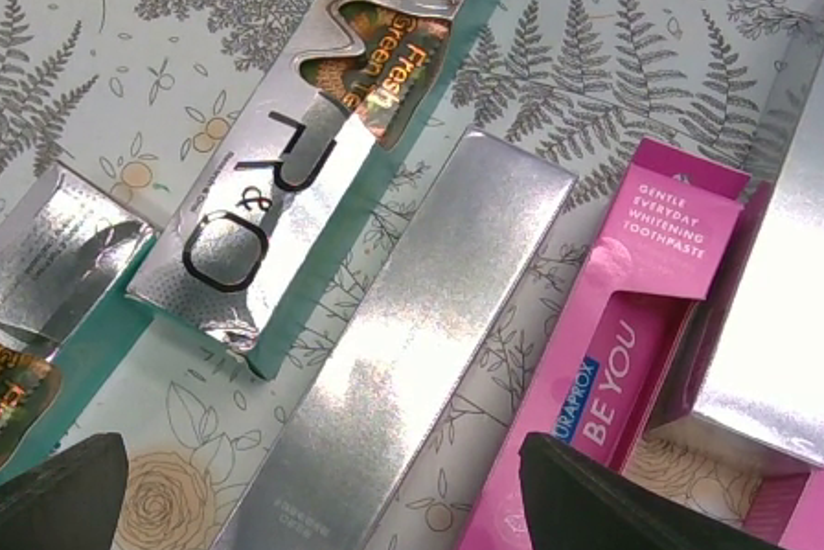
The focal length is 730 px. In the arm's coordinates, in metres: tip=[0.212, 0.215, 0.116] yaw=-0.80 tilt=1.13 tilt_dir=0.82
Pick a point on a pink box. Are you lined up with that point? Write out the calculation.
Pink box: pixel (675, 210)
Spot straight below the gripper: (347, 476)
Error right in the image ≈ 0.101 m
Error up in the image ≈ 0.080 m
Image right, in the arm's axes = (cos(yaw), sin(yaw)) = (cos(-0.80), sin(-0.80)) = (0.697, -0.717)
Image up, in the arm's axes = (-sin(yaw), cos(yaw)) = (0.717, 0.697)
Move = error right × image right + error up × image up = 0.101 × (0.697, -0.717) + 0.080 × (0.717, 0.697) = (0.128, -0.017) m
Goal = tip + move = (0.212, 0.215) + (0.128, -0.017) = (0.340, 0.198) m
Distance to move = √(0.128² + (-0.017)²) = 0.129 m
Lined up (within 0.02 m)? 0.129 ≥ 0.02, so no
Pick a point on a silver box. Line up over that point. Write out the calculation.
Silver box: pixel (302, 523)
Spot straight below the gripper: (347, 476)
Error right in the image ≈ -0.013 m
Error up in the image ≈ -0.013 m
Image right, in the arm's axes = (cos(yaw), sin(yaw)) = (cos(-0.80), sin(-0.80)) = (0.697, -0.717)
Image up, in the arm's axes = (-sin(yaw), cos(yaw)) = (0.717, 0.697)
Move = error right × image right + error up × image up = -0.013 × (0.697, -0.717) + (-0.013) × (0.717, 0.697) = (-0.018, 0.000) m
Goal = tip + move = (0.212, 0.215) + (-0.018, 0.000) = (0.194, 0.215) m
Distance to move = √((-0.018)² + 0.000²) = 0.018 m
Lined up already (within 0.02 m)? 0.018 < 0.02, so yes
